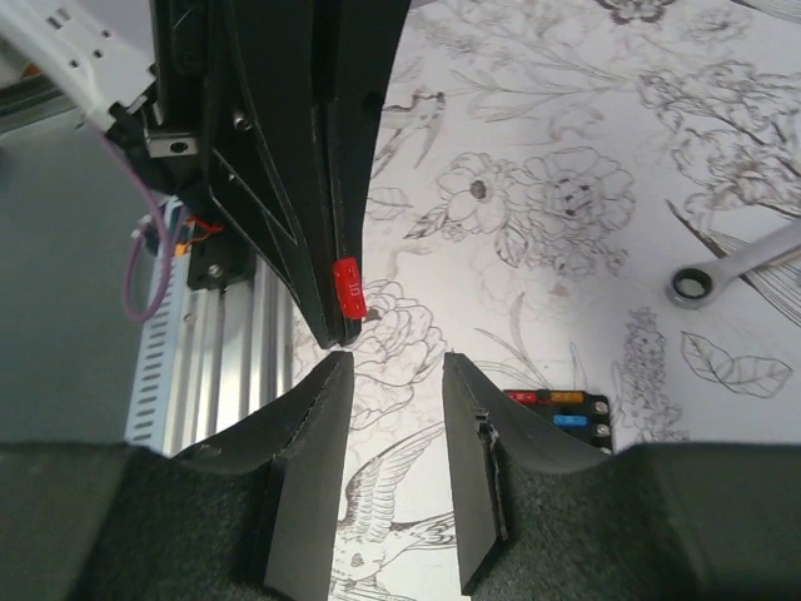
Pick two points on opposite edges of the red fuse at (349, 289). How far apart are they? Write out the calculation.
True size ≈ 2.0 cm
Opposite edges: (344, 259), (355, 320)
Size in pixels = sqrt((355 - 344)^2 + (320 - 259)^2) = 62 px
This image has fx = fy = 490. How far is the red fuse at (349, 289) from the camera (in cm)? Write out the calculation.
Depth = focal length * true size / size in pixels = 490 * 2.0 / 62 = 15.8 cm
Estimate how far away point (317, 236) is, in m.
0.159
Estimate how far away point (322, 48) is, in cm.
14.0
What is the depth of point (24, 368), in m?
0.493
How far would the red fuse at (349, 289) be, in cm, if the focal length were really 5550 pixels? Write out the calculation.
Depth = focal length * true size / size in pixels = 5550 * 2.0 / 62 = 179.0 cm
